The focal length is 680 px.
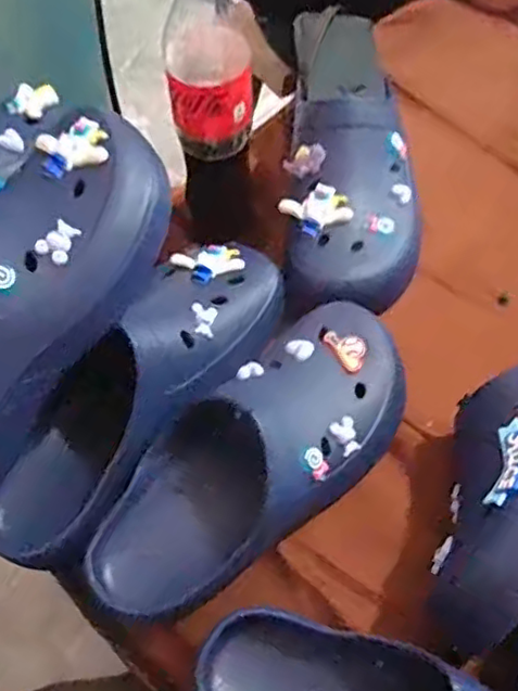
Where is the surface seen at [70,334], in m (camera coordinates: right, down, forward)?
(-0.117, -0.005, 0.424)

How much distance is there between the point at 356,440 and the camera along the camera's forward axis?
1.547 feet

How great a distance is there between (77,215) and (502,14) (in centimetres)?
57.9

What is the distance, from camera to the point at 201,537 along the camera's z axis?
18.18 inches

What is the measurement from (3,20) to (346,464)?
1.544 ft

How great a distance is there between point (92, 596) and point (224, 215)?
39.6 cm

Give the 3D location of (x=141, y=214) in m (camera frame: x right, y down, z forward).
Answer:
(-0.073, -0.079, 0.443)

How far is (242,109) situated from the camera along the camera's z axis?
0.542 meters

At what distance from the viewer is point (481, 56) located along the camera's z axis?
0.765 metres

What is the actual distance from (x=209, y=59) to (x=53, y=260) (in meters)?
0.230

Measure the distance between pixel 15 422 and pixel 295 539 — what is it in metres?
0.208

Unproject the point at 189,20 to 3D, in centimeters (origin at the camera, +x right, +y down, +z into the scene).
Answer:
(-5.0, -22.8, 53.4)

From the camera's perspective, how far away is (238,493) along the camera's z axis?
46.9 cm

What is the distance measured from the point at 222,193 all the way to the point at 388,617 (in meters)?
0.428

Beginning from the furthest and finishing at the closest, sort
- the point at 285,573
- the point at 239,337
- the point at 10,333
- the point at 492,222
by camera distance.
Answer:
the point at 492,222 > the point at 239,337 > the point at 285,573 > the point at 10,333

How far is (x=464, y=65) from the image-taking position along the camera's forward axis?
76.9cm

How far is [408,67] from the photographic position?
77.9cm

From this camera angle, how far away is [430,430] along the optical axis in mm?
527

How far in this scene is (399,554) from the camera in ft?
1.537

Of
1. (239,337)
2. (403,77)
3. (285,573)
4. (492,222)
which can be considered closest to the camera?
(285,573)

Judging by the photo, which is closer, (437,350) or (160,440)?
(160,440)

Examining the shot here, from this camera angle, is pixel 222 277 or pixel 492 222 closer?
pixel 222 277

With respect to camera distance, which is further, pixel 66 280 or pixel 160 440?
pixel 160 440
